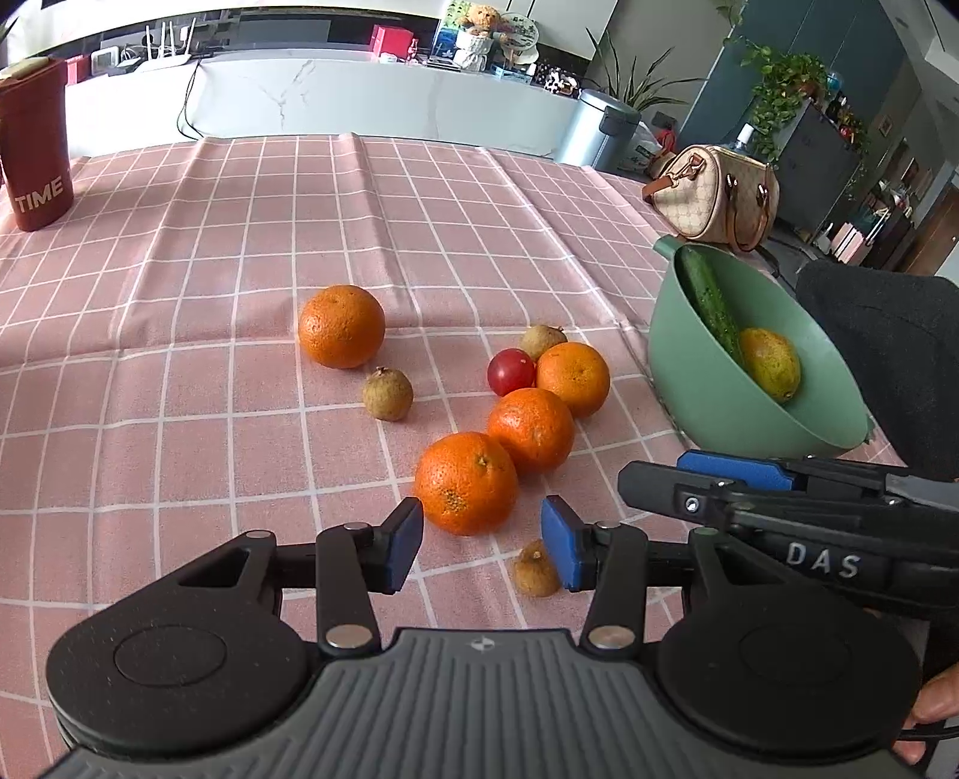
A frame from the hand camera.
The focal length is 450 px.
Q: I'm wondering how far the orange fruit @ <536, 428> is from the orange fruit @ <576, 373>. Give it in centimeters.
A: 5.3
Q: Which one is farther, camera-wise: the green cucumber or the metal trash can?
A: metal trash can
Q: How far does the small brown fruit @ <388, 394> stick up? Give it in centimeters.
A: 2.3
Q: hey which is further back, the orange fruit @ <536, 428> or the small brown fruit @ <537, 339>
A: small brown fruit
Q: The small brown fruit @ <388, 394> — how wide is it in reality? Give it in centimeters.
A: 2.4
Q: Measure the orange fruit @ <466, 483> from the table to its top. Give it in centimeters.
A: 3.7
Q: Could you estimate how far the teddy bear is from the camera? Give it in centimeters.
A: 125.8
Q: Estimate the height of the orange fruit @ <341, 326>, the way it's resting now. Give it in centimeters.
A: 3.6
